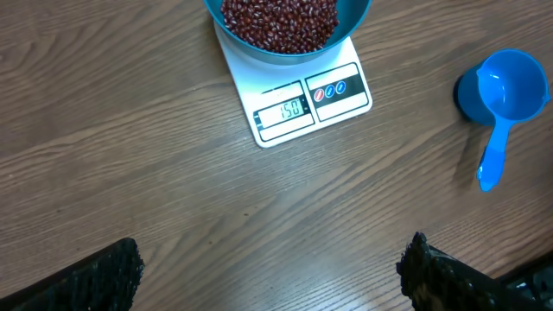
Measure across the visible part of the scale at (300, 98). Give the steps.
Actual size ≈ 15.1 cm
Opposite edges: (236, 88), (353, 46)
Apparent size = √((353 − 236)² + (88 − 46)²) = 124 px
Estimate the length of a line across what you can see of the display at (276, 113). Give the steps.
Actual size ≈ 5.2 cm
Opposite edges: (261, 119), (302, 105)
Apparent size = √((302 − 261)² + (119 − 105)²) = 43 px
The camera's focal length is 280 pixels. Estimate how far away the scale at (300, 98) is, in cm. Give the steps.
Distance from the camera = focal length × actual size ÷ apparent size = 280 × 15.1 ÷ 124 = 34.1 cm
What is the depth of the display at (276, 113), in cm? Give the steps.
Distance from the camera = focal length × actual size ÷ apparent size = 280 × 5.2 ÷ 43 = 33.9 cm
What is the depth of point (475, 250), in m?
0.355
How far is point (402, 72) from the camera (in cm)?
36.9
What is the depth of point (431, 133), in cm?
36.5
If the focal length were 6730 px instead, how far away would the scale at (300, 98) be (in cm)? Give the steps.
Distance from the camera = focal length × actual size ÷ apparent size = 6730 × 15.1 ÷ 124 = 819.5 cm
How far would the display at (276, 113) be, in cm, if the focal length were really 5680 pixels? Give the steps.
Distance from the camera = focal length × actual size ÷ apparent size = 5680 × 5.2 ÷ 43 = 686.9 cm
